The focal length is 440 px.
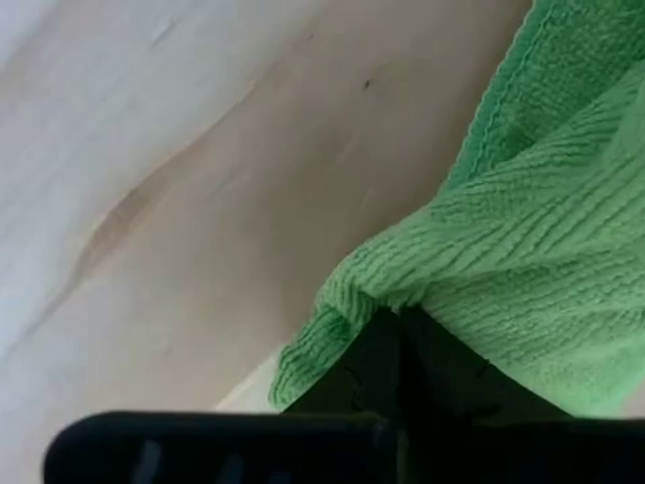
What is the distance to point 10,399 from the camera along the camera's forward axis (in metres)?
0.11

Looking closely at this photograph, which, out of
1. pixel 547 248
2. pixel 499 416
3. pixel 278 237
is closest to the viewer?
pixel 499 416

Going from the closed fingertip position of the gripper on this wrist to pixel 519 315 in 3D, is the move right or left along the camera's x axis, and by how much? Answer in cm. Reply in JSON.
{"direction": "right", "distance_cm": 2.5}

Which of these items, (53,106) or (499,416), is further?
(53,106)

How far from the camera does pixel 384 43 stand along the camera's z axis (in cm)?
9.2

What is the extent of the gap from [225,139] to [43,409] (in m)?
0.09

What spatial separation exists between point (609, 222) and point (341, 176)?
57mm

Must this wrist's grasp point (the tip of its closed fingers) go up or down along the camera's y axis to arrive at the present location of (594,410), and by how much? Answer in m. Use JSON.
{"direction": "down", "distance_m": 0.025}

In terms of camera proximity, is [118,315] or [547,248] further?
[118,315]

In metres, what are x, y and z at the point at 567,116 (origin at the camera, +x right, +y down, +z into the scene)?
(0.053, -0.027, 0.090)

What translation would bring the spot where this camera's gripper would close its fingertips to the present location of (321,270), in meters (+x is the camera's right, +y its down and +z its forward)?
(-0.017, -0.013, 0.002)

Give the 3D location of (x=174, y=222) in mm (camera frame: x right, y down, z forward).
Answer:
(-34, -4, 102)

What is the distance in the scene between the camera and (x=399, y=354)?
3.27 inches

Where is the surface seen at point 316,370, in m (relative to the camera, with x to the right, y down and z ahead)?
(-0.001, 0.030, 0.103)

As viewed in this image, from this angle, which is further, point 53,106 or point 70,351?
point 70,351

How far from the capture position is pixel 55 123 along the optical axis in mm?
92

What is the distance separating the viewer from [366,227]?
0.11m

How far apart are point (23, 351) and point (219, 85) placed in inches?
3.16

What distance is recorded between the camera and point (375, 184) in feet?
0.34

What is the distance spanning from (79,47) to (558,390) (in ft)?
0.42

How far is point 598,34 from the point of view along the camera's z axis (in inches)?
3.43

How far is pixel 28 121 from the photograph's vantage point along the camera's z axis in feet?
0.30

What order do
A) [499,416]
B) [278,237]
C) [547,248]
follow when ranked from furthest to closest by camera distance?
[278,237] > [547,248] > [499,416]

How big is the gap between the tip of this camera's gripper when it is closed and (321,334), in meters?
0.02

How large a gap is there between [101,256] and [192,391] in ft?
0.14

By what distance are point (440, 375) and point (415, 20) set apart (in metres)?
0.07

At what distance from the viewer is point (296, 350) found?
0.11 meters
